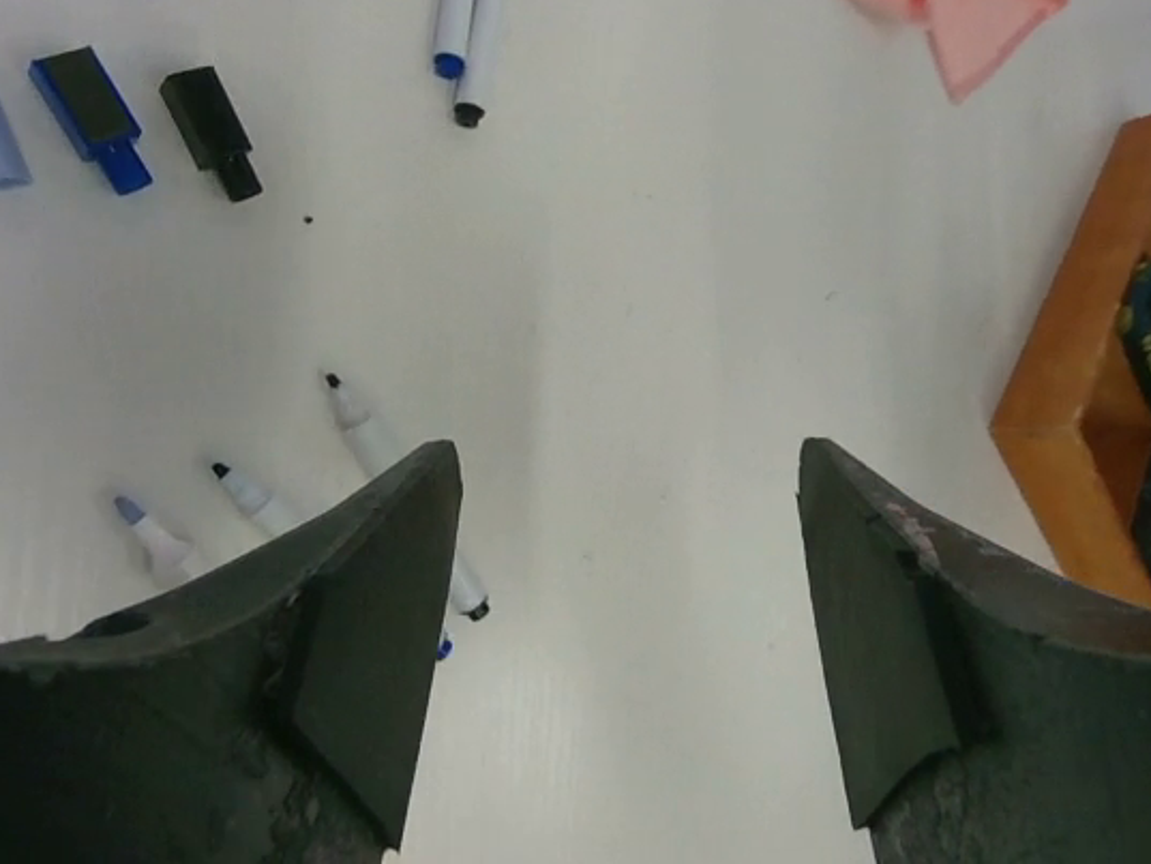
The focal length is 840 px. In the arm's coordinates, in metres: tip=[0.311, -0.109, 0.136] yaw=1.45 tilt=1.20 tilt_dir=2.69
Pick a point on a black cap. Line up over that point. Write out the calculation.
Black cap: at (193, 93)
Going straight down, the gripper lands at: (357, 480)
Error right in the image ~ -0.056 m
Error up in the image ~ 0.093 m
Image right, in the arm's axes = (cos(yaw), sin(yaw)) = (cos(1.45), sin(1.45)) = (0.121, 0.993)
Image up, in the arm's axes = (-sin(yaw), cos(yaw)) = (-0.993, 0.121)
Move = error right * image right + error up * image up = -0.056 * (0.121, 0.993) + 0.093 * (-0.993, 0.121) = (-0.099, -0.044) m
Goal = tip + move = (0.311, -0.109) + (-0.099, -0.044) = (0.212, -0.153) m
Distance to move = sqrt((-0.099)**2 + (-0.044)**2) = 0.108 m
Lined up before moving (within 0.02 m)? 0.108 >= 0.02, so no
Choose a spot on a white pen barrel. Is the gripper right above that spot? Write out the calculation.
White pen barrel: at (476, 86)
Going straight down, the gripper lands at: (357, 480)
Error right in the image ~ 0.024 m
Error up in the image ~ 0.124 m
Image right, in the arm's axes = (cos(yaw), sin(yaw)) = (cos(1.45), sin(1.45)) = (0.121, 0.993)
Image up, in the arm's axes = (-sin(yaw), cos(yaw)) = (-0.993, 0.121)
Move = error right * image right + error up * image up = 0.024 * (0.121, 0.993) + 0.124 * (-0.993, 0.121) = (-0.120, 0.039) m
Goal = tip + move = (0.311, -0.109) + (-0.120, 0.039) = (0.191, -0.070) m
Distance to move = sqrt((-0.120)**2 + 0.039**2) = 0.126 m
Lined up (within 0.02 m)? 0.126 >= 0.02, so no
